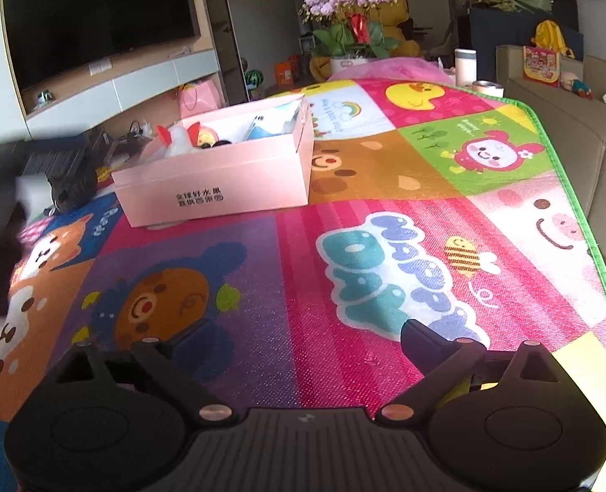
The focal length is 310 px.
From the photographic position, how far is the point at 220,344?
0.577 feet

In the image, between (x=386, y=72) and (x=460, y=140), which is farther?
(x=386, y=72)

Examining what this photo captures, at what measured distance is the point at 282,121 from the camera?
0.32 m

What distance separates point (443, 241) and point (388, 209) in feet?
0.20

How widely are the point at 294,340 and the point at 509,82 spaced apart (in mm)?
2099

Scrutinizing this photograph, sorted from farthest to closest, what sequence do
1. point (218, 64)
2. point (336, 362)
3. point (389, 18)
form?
point (218, 64), point (389, 18), point (336, 362)

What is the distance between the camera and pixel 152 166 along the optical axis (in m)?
0.27

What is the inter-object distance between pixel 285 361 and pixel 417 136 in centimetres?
38.7

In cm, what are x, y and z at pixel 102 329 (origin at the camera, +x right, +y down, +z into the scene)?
(-15.6, 6.4, 19.6)

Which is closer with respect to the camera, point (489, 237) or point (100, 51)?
point (489, 237)

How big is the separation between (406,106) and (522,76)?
1710 millimetres

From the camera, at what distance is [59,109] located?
0.97 m

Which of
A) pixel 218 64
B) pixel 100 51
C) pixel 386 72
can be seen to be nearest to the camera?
pixel 386 72

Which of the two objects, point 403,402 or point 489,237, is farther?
point 489,237

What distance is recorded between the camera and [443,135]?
0.41 m

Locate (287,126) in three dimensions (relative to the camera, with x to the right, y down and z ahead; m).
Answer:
(-0.018, -0.130, 0.318)

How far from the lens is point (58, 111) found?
0.97 meters

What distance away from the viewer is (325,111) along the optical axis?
519mm

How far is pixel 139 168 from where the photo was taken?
0.27 meters

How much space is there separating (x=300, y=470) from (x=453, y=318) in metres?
0.16

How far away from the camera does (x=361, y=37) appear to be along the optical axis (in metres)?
1.04

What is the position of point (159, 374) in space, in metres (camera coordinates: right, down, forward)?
(-0.037, 0.033, 0.069)

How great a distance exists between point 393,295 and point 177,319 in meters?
0.15
